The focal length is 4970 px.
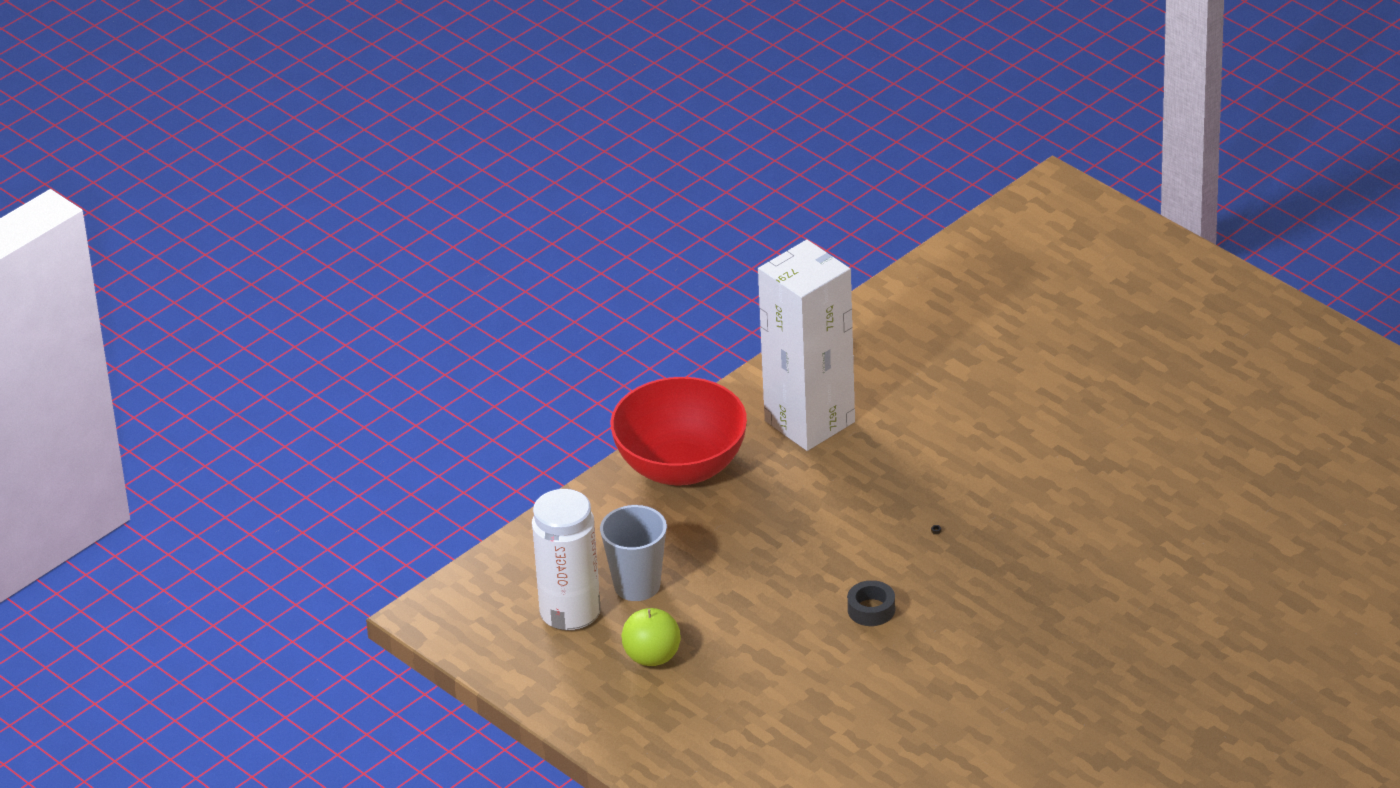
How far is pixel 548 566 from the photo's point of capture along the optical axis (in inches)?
198.38

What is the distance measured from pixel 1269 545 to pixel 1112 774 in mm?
377

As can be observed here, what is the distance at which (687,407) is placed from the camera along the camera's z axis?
17.442 feet

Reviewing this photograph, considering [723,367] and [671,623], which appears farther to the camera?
[723,367]

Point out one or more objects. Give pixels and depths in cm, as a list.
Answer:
- bowl (679, 429): 531.7 cm
- jar (566, 559): 502.7 cm

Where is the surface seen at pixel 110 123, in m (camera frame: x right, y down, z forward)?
(-0.872, -0.400, 7.353)

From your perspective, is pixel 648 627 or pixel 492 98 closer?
pixel 648 627

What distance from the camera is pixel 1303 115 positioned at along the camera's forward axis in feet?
23.777

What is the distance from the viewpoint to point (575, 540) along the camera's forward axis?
5.014 metres

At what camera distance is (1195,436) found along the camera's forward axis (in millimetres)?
5288

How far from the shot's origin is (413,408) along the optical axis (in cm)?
682.6

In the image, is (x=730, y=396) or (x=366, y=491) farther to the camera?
(x=366, y=491)

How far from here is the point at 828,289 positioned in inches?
204.07

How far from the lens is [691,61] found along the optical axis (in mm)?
7411

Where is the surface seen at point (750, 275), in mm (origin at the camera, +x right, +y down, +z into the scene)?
(71, -167, 7017)

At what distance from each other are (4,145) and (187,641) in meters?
1.141

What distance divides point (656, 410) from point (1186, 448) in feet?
1.855

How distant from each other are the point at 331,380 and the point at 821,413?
1.722 metres
